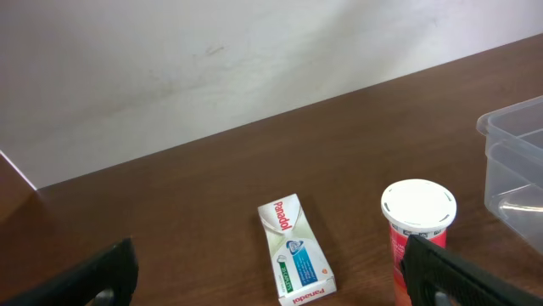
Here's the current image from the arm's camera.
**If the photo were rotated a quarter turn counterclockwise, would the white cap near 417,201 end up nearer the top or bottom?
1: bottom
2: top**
2: top

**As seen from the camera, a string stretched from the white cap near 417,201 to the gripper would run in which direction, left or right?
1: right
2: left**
2: left

